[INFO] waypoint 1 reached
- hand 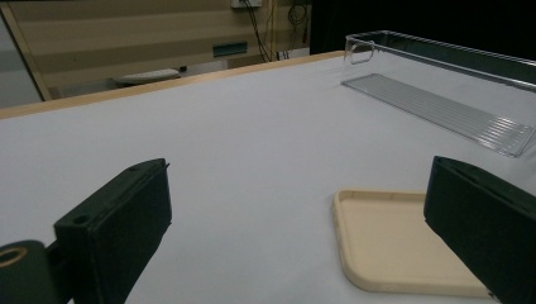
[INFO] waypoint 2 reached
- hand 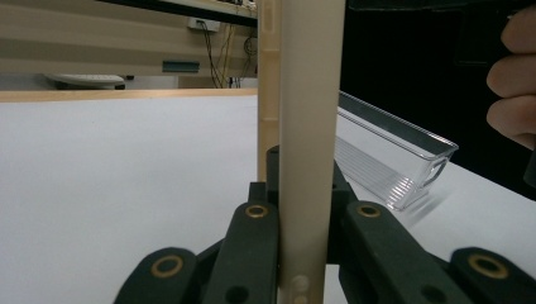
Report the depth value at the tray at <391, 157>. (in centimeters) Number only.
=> 34.6
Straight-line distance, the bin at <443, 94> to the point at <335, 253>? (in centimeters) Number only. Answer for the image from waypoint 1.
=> 26.6
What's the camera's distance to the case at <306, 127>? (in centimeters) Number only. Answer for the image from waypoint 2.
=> 6.4
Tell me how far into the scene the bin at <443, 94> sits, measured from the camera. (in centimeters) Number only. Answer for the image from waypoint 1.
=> 33.5
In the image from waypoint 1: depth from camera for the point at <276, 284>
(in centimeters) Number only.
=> 16.3
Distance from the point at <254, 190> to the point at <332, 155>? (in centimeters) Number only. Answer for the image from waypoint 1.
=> 9.3
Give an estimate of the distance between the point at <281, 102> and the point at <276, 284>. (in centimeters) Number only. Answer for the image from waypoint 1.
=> 26.9
